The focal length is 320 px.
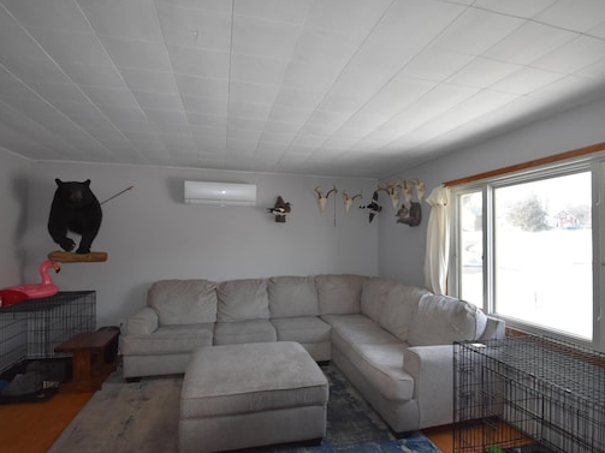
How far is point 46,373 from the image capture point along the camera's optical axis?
3160 mm

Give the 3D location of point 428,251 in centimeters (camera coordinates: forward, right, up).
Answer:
(334, 133, -27)

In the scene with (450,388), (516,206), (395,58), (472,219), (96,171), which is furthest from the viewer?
(96,171)

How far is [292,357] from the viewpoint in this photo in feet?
7.99

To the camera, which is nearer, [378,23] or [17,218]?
[378,23]

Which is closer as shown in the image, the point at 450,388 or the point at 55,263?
the point at 450,388

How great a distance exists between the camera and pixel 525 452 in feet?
5.94

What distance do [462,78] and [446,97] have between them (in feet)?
0.81

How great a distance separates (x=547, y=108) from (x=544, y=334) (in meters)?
1.63

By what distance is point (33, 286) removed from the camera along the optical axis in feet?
10.7

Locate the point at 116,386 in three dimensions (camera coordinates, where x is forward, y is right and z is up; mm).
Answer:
(3021, -1728, -1490)

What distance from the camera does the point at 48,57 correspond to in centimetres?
165

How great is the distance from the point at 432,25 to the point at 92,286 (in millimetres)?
4248

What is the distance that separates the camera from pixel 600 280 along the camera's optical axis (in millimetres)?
1987

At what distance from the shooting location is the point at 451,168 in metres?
3.27

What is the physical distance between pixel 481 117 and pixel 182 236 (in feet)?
11.5

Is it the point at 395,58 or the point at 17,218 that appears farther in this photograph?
the point at 17,218

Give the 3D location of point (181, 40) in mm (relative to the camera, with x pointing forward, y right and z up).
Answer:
(1495, -546, 840)

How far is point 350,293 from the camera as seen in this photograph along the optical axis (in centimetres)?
413

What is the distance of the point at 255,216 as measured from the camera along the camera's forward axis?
4359mm

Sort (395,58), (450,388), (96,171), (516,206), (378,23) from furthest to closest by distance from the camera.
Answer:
1. (96,171)
2. (516,206)
3. (450,388)
4. (395,58)
5. (378,23)

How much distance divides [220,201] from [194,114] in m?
1.76

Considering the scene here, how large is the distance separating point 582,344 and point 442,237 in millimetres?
1399
